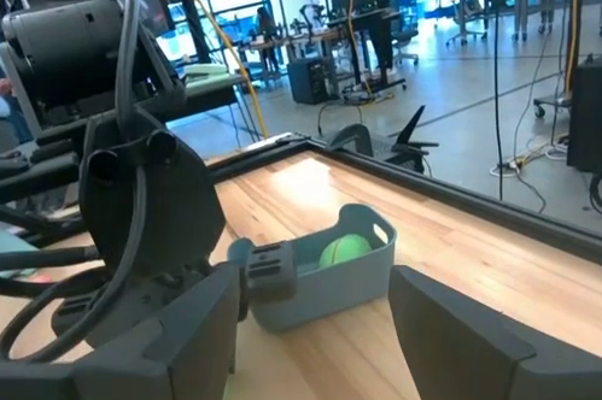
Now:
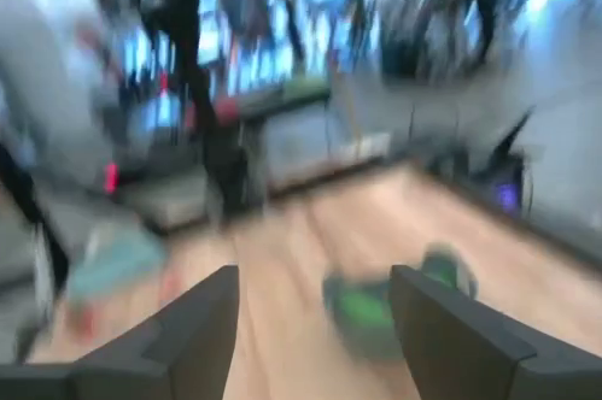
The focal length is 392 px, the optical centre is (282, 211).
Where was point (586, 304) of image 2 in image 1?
[488, 244]
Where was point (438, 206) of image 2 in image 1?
[344, 180]
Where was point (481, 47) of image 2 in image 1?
[381, 71]
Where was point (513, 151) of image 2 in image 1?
[412, 143]
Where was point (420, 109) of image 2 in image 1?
[330, 125]
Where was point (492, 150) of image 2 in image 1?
[394, 142]
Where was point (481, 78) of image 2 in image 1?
[382, 98]
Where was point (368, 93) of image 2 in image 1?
[280, 112]
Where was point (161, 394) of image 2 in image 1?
on the gripper
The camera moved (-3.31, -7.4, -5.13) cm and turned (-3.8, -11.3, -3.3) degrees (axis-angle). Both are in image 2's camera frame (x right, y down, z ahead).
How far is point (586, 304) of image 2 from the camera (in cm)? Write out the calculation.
In image 1: (488, 244)
Lens distortion: small
Corrected for the turn = (488, 244) rotated by (3.8, 11.3, 3.3) degrees = (596, 236)
Disparity in y = 236 - 304 = -68 px
Pixels from centre = 236 - 211 = 25 px
Depth = (focal length * move down - pixels from centre * move ahead) / disparity = (392 * (-7.4) - 25 * (-5.13)) / (-68) = (-2900.8 - (-128.25)) / (-68) = -2772.55 / (-68) = 40.8 cm
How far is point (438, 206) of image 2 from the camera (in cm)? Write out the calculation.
In image 1: (344, 180)
Lens distortion: small
Corrected for the turn = (344, 180) rotated by (3.8, 11.3, 3.3) degrees = (430, 157)
Disparity in y = 157 - 206 = -49 px
Pixels from centre = 157 - 211 = -54 px
Depth = (focal length * move down - pixels from centre * move ahead) / disparity = (392 * (-7.4) - (-54) * (-5.13)) / (-49) = (-2900.8 - 277.02) / (-49) = -3177.82 / (-49) = 64.9 cm
